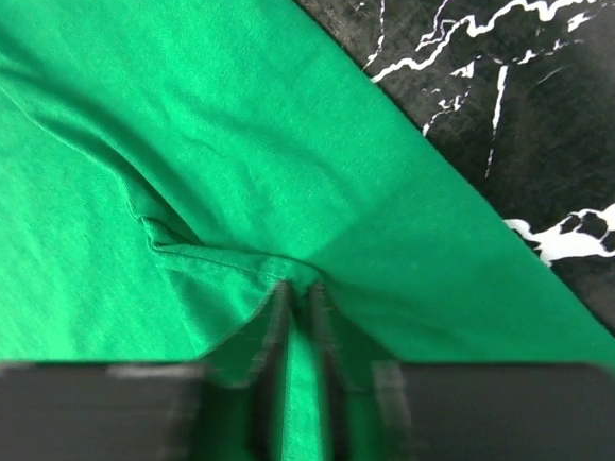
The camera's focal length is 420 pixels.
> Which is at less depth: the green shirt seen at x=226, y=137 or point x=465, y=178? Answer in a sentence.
Measured from the camera, the closer of the green shirt seen at x=226, y=137 and point x=465, y=178 is point x=465, y=178.
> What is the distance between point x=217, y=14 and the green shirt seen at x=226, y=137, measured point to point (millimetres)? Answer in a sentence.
In the real scene, point x=217, y=14 and the green shirt seen at x=226, y=137 are separated by 41 mm, point to point.
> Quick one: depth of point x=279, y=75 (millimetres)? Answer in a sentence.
Point x=279, y=75 is at a depth of 140 mm.
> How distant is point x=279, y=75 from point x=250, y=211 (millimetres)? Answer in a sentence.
Point x=279, y=75 lies at a distance from point x=250, y=211 of about 49 mm.
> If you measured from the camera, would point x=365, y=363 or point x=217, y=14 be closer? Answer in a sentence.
Point x=365, y=363 and point x=217, y=14 differ in depth, and the closer of them is point x=365, y=363.
